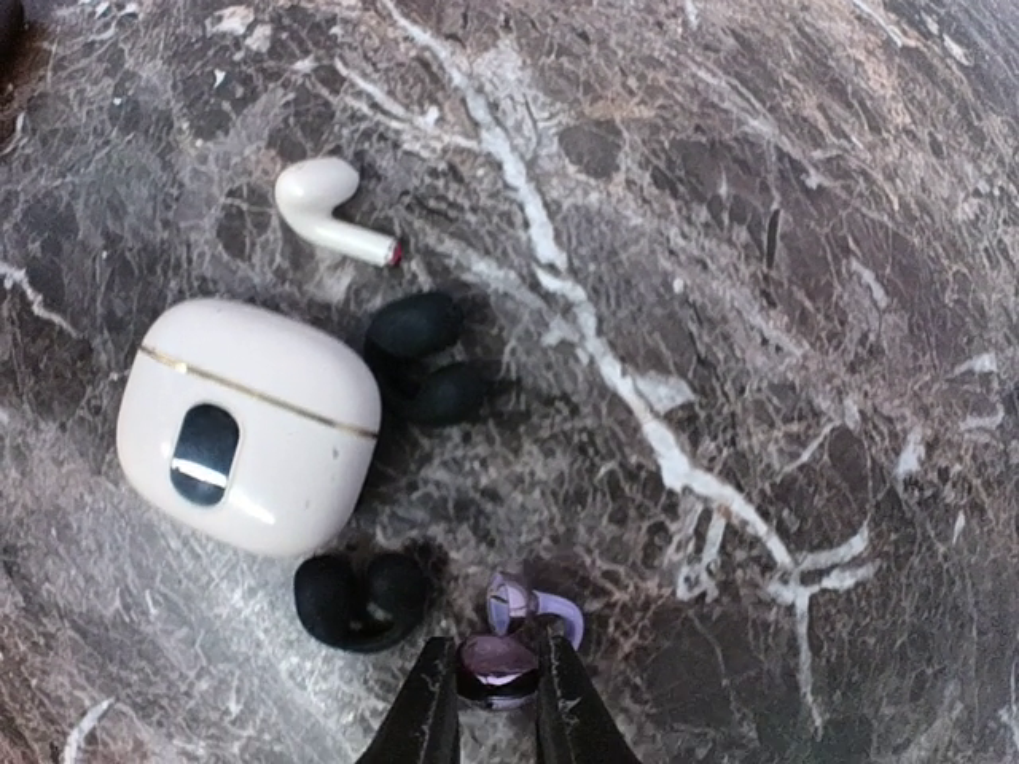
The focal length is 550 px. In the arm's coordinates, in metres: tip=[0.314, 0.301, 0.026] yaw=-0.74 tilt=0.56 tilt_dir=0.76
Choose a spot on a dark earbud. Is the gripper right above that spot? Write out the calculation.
Dark earbud: at (359, 613)
Going straight down, the gripper lands at: (493, 636)
Error right in the image ~ -0.027 m
Error up in the image ~ 0.007 m
Image right, in the arm's axes = (cos(yaw), sin(yaw)) = (cos(-0.74), sin(-0.74)) = (0.738, -0.674)
Image up, in the arm's axes = (-sin(yaw), cos(yaw)) = (0.674, 0.738)
Move = error right * image right + error up * image up = -0.027 * (0.738, -0.674) + 0.007 * (0.674, 0.738) = (-0.015, 0.023) m
New position = tip + move = (0.314, 0.301) + (-0.015, 0.023) = (0.299, 0.324) m
Length of the move = sqrt((-0.015)**2 + 0.023**2) = 0.027 m
Lined up (within 0.02 m)? 0.027 >= 0.02, so no
